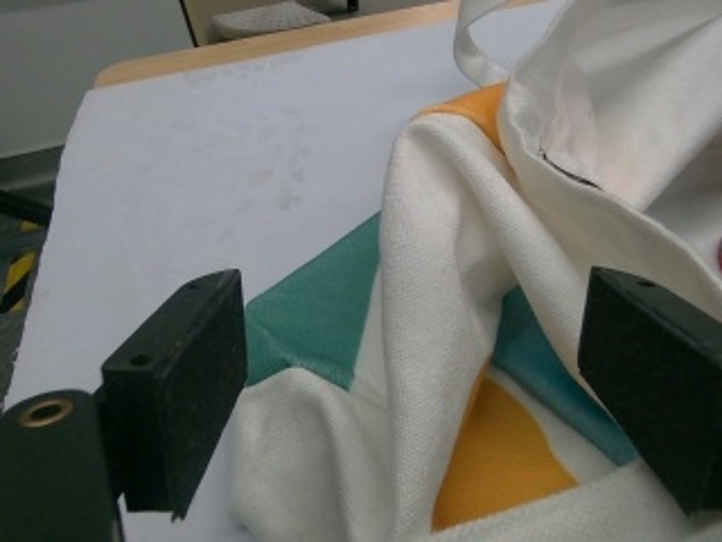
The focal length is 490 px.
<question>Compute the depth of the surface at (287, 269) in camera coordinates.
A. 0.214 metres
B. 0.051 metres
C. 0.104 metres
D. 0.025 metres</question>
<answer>A.</answer>
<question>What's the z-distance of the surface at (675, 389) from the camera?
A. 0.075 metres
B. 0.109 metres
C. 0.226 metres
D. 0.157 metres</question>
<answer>A.</answer>
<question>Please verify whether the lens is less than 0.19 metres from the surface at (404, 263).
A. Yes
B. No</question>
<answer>A.</answer>
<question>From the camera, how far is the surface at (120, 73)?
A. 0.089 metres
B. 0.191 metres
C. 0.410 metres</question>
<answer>C.</answer>
